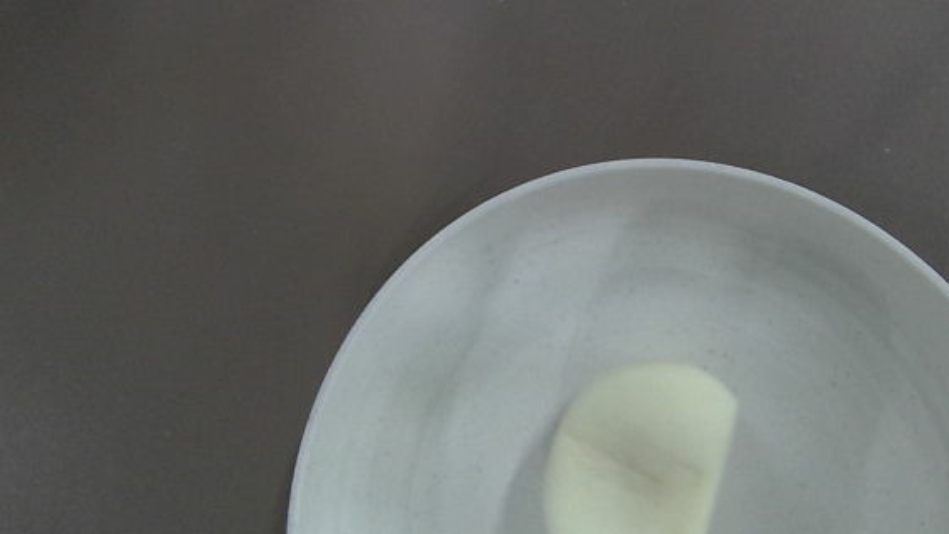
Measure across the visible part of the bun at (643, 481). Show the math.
True size ≈ 4.9 cm
Edges: (546, 458), (714, 499)
Size in the image = sqrt((714 - 546)^2 + (499 - 458)^2) = 173 px
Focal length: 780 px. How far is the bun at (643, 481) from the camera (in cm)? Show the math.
Distance = focal length * true size / size in the image = 780 * 4.9 / 173 = 22.1 cm
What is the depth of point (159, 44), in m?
0.30
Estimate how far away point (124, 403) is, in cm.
26.8
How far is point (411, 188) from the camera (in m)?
0.27
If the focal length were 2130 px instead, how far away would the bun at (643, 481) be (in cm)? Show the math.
Distance = focal length * true size / size in the image = 2130 * 4.9 / 173 = 60.3 cm
